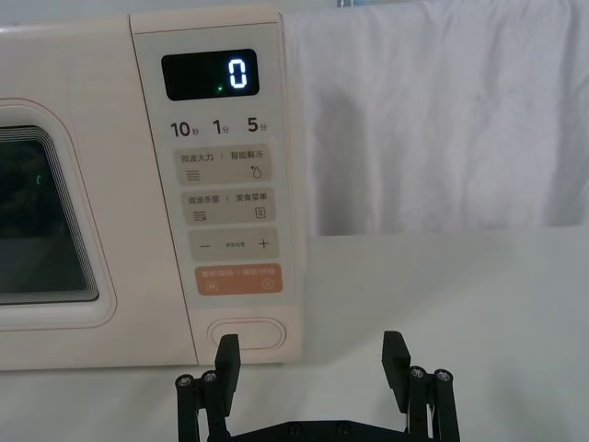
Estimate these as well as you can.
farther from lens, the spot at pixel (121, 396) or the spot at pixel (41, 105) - The spot at pixel (121, 396)
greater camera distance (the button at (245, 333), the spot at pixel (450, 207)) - The spot at pixel (450, 207)
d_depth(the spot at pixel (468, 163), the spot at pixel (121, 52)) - 37 cm
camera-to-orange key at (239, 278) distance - 25 cm
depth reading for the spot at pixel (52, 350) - 28 cm
